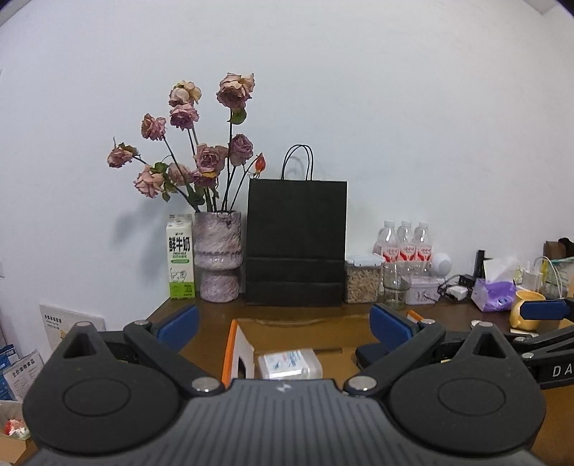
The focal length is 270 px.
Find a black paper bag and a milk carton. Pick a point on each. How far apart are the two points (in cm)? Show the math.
Black paper bag: pixel (296, 220), depth ≈ 67.0 cm
Milk carton: pixel (180, 248), depth ≈ 68.3 cm
Offset in the image plane ≈ 31.6 cm
Depth offset = 68.3 - 67.0 = 1.3 cm
Total distance = √(offset in the image plane² + depth offset²) = √(31.6² + 1.3²) = 31.6 cm
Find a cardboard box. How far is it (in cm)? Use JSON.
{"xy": [333, 338], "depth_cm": 45.2}
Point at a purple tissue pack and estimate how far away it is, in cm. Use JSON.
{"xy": [491, 296], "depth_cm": 56.4}
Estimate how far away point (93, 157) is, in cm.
73.3
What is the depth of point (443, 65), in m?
0.702
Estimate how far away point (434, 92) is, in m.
0.720
